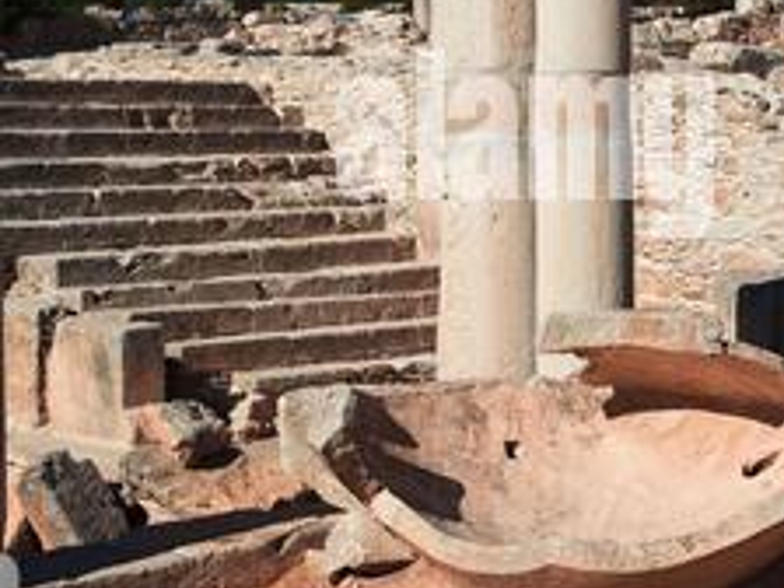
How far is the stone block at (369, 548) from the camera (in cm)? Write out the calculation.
Opposite edges: (312, 555), (412, 555)
Physical span ~ 34.4 cm
Span in the image = 412 - 312 = 100 px
Focal length ~ 1850 px
Distance from the camera = focal length * physical span / span in the image = 1850 * 34.4 / 100 = 636.4 cm
